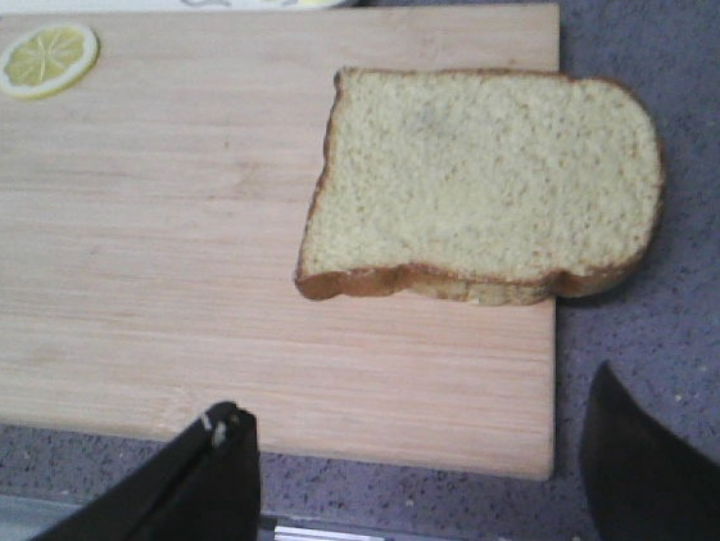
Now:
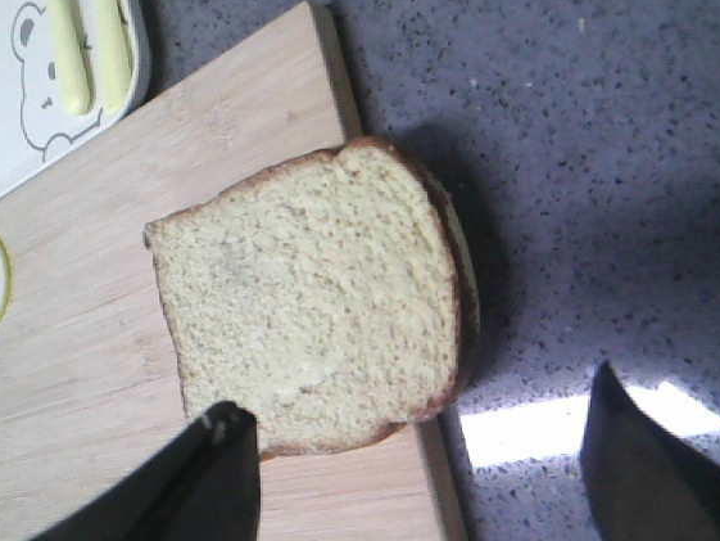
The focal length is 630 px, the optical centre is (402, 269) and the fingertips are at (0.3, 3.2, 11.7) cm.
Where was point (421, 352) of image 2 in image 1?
[614, 228]
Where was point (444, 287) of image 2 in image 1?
[651, 190]
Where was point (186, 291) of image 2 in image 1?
[364, 125]
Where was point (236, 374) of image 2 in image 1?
[394, 199]
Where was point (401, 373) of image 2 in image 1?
[587, 238]
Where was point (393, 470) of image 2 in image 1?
[514, 336]
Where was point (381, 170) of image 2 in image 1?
[617, 101]
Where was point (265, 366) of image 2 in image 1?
[433, 200]
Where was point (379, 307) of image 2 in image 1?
[581, 187]
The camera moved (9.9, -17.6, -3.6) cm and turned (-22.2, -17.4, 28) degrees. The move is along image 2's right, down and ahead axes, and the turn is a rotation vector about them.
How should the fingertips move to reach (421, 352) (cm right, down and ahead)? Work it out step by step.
Match in image 1: (614, 228)
Lens distortion: small
With the camera's turn undone = (614, 228) rotated by (22.2, 17.4, -28) degrees = (776, -253)
Parallax in y = -253 − 352 = -605 px
Pixels from centre = -253 − 269 = -522 px
Depth = (focal length × move down − pixels from centre × move ahead) ÷ parallax = (630 × (-17.6) − (-522) × (-3.6)) ÷ (-605) = (-11088 − 1879.2) ÷ (-605) = -12967.2 ÷ (-605) = 21.4 cm
Right of the camera = (x − centre x) × depth ÷ focal length = (421 − 402) × 21.4 ÷ 630 = 0.6 cm
Down from the camera = (y − centre y) × depth ÷ focal length = (352 − 269) × 21.4 ÷ 630 = 2.8 cm
From the fingertips = (right, down, depth) − fingertips = (0.6, 2.8, 21.4) − (0.3, 3.2, 11.7) = (0.3, -0.4, 9.7) cm
Between the fingers? no
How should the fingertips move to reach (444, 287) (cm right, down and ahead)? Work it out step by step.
Match in image 1: (651, 190)
Lens distortion: small
With the camera's turn undone = (651, 190) rotated by (22.2, 17.4, -28) degrees = (813, -347)
Parallax in y = -347 − 287 = -634 px
Pixels from centre = -347 − 269 = -616 px
Depth = (focal length × move down − pixels from centre × move ahead) ÷ parallax = (630 × (-17.6) − (-616) × (-3.6)) ÷ (-634) = (-11088 − 2217.6) ÷ (-634) = -13305.6 ÷ (-634) = 21.0 cm
Right of the camera = (x − centre x) × depth ÷ focal length = (444 − 402) × 21.0 ÷ 630 = 1.4 cm
Down from the camera = (y − centre y) × depth ÷ focal length = (287 − 269) × 21.0 ÷ 630 = 0.6 cm
From the fingertips = (right, down, depth) − fingertips = (1.4, 0.6, 21.0) − (0.3, 3.2, 11.7) = (1.1, -2.6, 9.3) cm
Between the fingers? no
